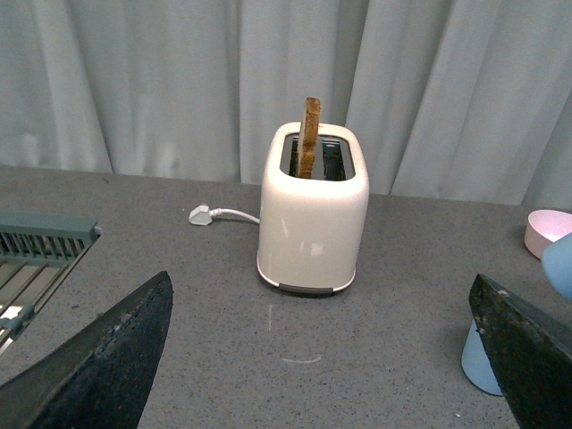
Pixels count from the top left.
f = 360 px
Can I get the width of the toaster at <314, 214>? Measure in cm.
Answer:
Around 12.3 cm, I'd say.
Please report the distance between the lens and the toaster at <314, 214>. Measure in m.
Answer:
Estimated at 0.405 m.
